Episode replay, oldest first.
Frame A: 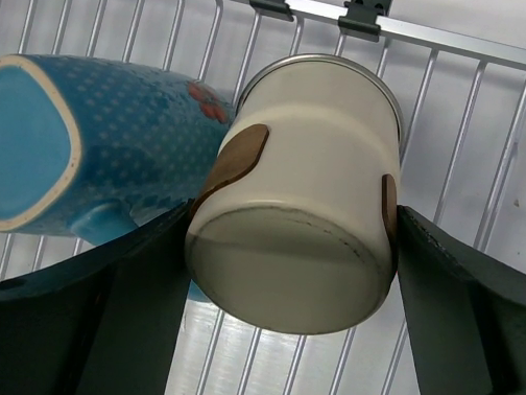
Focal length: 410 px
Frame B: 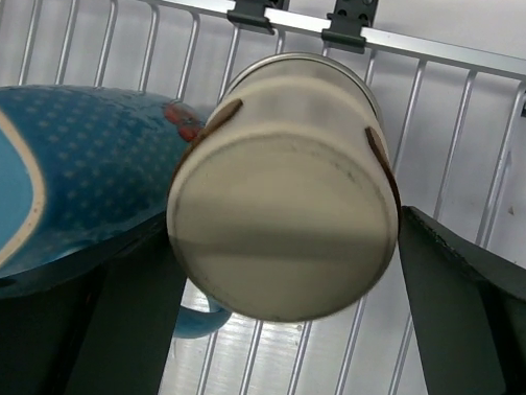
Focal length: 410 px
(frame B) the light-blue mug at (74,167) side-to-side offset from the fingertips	6.4 cm left
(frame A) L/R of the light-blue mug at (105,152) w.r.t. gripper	left
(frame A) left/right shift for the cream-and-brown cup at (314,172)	0.7 cm right
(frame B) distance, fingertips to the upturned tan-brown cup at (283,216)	4.5 cm
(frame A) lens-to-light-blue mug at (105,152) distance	13.0 cm
